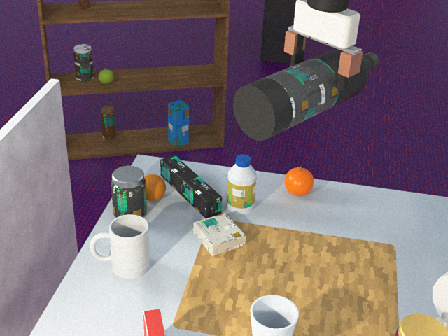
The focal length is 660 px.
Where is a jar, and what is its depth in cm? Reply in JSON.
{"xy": [129, 192], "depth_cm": 128.1}
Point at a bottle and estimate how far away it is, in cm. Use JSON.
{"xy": [296, 94], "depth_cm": 99.9}
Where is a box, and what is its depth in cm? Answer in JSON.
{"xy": [191, 187], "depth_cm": 136.0}
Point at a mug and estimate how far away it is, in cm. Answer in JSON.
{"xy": [126, 249], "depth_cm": 114.9}
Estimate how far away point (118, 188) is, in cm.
128.5
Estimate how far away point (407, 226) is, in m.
1.348
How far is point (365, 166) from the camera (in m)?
2.894
